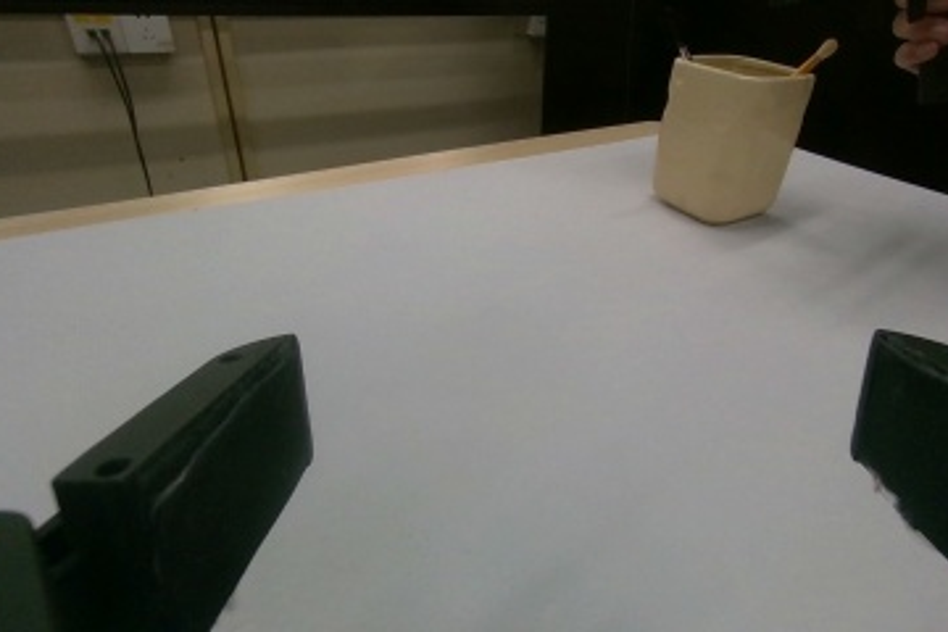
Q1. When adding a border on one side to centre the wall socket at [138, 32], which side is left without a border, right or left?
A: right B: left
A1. A

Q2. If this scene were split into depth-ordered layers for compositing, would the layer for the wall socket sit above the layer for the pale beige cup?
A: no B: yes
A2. A

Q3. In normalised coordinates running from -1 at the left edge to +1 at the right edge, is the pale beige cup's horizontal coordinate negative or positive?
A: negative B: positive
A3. B

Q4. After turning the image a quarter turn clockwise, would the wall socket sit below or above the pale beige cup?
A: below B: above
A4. B

